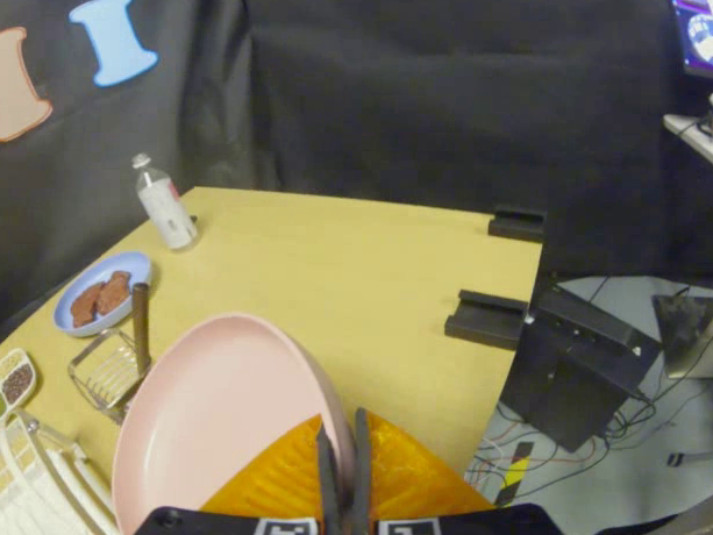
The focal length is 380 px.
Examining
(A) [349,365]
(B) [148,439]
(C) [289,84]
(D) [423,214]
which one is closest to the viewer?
(B) [148,439]

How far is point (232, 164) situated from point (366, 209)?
740mm

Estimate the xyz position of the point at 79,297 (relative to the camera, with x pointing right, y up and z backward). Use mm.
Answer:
(-507, -62, -566)

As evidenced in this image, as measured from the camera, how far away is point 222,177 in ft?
3.811

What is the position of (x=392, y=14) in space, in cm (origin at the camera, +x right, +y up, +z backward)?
(9.4, 72.8, -75.3)

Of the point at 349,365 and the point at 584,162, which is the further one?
the point at 584,162

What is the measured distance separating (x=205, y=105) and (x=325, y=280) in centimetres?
91.2

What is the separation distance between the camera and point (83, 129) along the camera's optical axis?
735 millimetres

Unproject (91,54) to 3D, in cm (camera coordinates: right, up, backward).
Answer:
(-70.0, 65.5, -66.7)

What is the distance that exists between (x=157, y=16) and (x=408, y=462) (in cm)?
128.8

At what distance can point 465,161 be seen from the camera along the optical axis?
0.937 m

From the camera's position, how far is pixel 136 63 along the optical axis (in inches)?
31.08

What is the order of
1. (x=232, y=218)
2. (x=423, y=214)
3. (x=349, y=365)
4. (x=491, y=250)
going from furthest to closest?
1. (x=232, y=218)
2. (x=423, y=214)
3. (x=491, y=250)
4. (x=349, y=365)

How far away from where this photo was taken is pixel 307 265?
55.7cm

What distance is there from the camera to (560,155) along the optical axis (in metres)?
0.823

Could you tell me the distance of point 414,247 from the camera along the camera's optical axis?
54.4cm

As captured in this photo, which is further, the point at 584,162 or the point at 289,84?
the point at 289,84

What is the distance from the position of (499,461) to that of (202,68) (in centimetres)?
158.4

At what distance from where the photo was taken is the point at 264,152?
4.023 ft

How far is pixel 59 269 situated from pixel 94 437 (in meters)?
0.664

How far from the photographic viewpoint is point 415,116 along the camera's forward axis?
36.12 inches

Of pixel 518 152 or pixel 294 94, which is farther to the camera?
pixel 294 94

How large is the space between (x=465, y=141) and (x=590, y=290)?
0.700 meters
